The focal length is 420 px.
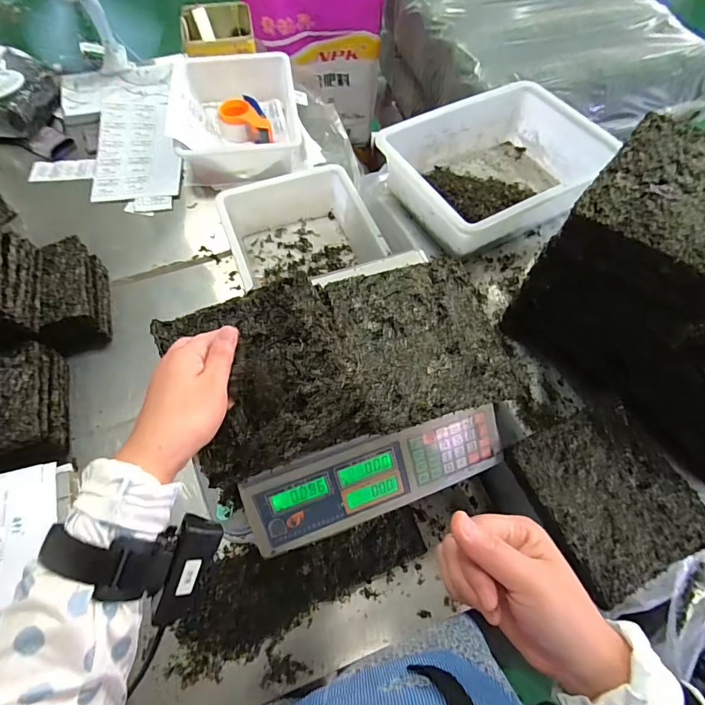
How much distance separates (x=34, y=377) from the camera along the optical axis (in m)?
0.689

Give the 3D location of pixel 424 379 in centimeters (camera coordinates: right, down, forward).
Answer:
(8.2, 3.1, 48.2)

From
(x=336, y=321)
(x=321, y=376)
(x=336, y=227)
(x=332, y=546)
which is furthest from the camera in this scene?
(x=336, y=227)

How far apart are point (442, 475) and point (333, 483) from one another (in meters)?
0.143

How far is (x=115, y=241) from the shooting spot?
3.066ft

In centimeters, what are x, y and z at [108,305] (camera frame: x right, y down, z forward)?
(-48.9, -9.4, 84.6)

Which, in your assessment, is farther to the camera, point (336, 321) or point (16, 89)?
point (16, 89)

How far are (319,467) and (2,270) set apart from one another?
62.2 cm

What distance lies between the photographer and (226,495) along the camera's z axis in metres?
0.538

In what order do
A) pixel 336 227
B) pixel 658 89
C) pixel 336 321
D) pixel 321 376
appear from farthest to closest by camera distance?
1. pixel 658 89
2. pixel 336 227
3. pixel 336 321
4. pixel 321 376

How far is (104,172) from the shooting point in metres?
0.999

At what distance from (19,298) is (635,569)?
0.975 meters

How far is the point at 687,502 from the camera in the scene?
0.525 metres

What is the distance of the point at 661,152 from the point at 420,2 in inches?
44.50

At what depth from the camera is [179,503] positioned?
2.280 ft

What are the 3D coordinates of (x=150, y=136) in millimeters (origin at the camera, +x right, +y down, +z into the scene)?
(-502, -536, 1050)

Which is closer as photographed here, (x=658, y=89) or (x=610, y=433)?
(x=610, y=433)

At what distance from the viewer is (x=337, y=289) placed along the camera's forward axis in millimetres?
527

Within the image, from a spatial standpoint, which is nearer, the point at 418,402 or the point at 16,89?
the point at 418,402

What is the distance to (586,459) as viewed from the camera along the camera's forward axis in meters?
0.543

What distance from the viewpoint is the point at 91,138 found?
1.040 m

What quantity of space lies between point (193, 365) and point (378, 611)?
1.659 ft

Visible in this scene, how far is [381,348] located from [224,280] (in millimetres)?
510
